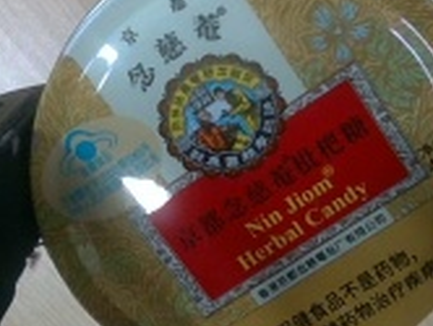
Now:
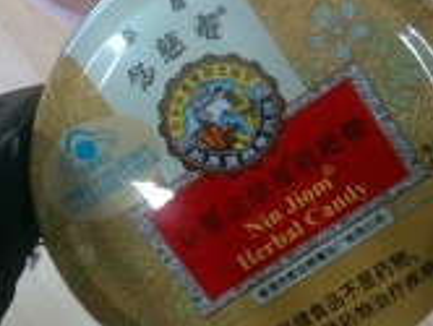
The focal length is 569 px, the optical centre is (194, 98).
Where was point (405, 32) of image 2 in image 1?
moved
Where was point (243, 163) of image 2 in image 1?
moved
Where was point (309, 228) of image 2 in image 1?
moved
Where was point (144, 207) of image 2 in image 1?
moved
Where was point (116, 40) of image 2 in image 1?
moved
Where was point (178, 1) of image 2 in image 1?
moved
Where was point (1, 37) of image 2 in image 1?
out of view
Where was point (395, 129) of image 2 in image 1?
moved
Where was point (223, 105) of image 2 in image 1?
moved
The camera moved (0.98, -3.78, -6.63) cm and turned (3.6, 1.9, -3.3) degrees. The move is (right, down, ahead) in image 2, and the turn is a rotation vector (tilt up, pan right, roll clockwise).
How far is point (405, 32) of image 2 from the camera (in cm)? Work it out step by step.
In image 1: it moved, so can't triangulate
Depth ≈ 7.7 cm
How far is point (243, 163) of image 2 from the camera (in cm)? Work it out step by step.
In image 1: it moved, so can't triangulate
Depth ≈ 7.8 cm
